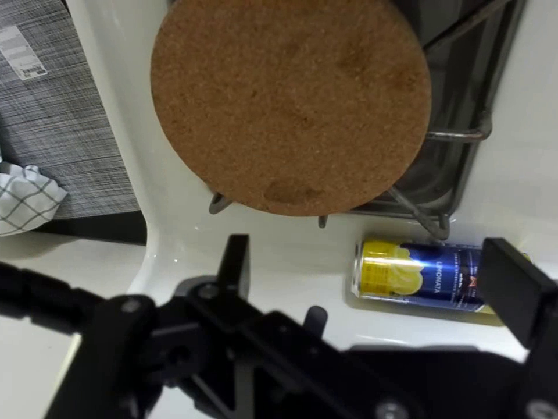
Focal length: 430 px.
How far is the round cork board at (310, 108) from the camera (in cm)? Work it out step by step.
Actual size ≈ 18.3 cm
Edges: (154, 108), (430, 108)
Apparent size = 430 − 154 = 276 px
Distance from the camera = focal length × actual size ÷ apparent size = 430 × 18.3 ÷ 276 = 28.5 cm
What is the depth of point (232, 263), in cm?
13.5
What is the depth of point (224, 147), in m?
0.310
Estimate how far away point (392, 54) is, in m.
0.245
